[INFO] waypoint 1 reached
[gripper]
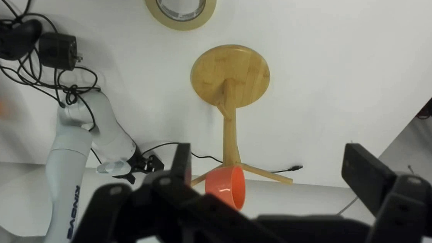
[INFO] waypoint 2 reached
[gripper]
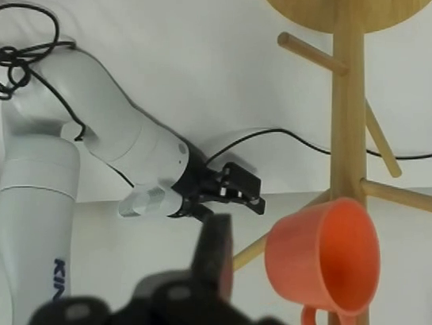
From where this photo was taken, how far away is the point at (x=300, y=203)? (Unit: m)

0.864

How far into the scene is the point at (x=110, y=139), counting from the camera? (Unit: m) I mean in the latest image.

0.659

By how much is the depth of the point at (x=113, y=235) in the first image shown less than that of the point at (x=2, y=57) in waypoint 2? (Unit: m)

0.506

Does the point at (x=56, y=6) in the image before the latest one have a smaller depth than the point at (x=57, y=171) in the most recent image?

Yes

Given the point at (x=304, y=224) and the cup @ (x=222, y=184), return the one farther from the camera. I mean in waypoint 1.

cup @ (x=222, y=184)

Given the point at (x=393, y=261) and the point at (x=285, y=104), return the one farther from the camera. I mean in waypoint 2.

point at (x=393, y=261)

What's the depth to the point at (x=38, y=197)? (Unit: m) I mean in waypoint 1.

0.853

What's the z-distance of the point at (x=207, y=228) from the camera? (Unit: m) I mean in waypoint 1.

0.085

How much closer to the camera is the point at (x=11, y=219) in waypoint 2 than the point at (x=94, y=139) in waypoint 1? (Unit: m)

0.124

